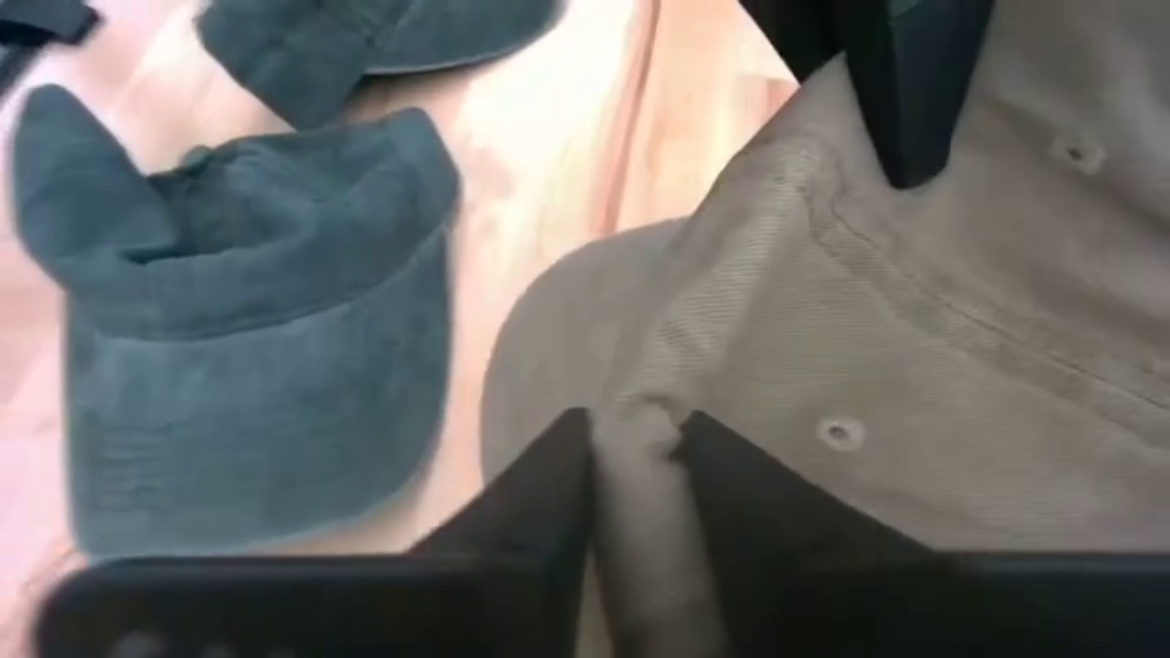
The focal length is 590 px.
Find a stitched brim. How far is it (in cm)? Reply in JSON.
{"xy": [306, 393], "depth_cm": 20.6}
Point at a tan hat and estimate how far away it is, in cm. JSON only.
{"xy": [916, 331], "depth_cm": 13.6}
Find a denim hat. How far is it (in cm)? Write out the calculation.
Position in the image: (245, 265)
Opposite edges: (69, 321), (448, 342)
Size in the image = √((448 − 69)² + (342 − 321)²) = 380 px
Physical size ≈ 13.8 cm
Depth = focal length × physical size ÷ size in the image = 590 × 13.8 ÷ 380 = 21.4 cm
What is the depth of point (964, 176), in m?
0.129
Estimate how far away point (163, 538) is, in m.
0.190
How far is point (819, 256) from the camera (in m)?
0.125
